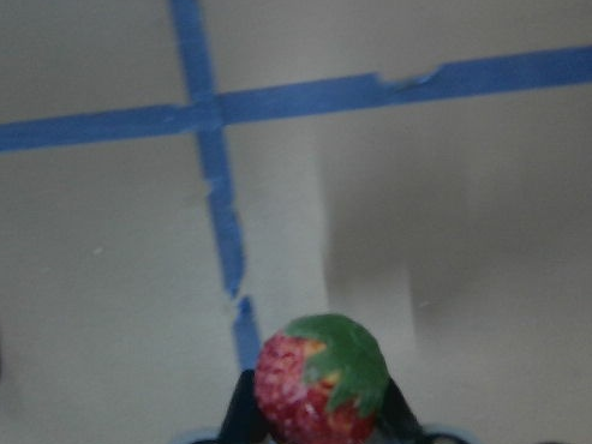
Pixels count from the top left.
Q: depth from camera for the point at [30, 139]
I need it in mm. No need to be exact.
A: 189
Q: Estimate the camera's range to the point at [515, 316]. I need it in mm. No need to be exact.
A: 172
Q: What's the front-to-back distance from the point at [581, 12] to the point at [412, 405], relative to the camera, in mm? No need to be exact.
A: 44
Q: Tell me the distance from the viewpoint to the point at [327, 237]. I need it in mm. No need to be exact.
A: 177
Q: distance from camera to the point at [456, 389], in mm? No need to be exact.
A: 183
